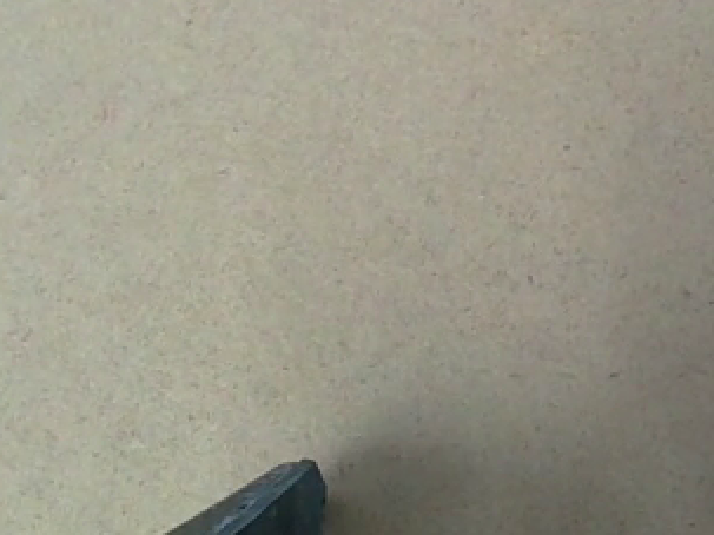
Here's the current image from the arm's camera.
Of the surface at <693, 104> and the surface at <57, 147>, which has the smaller depth?
surface at <693, 104>
Camera-wise, the surface at <192, 498> or the surface at <703, 463>, which is closer?
surface at <703, 463>
What is the depth value of the surface at <670, 62> (inches)?
6.3
Find the distance between the surface at <446, 324> and the camera. Give it in inches.
6.5
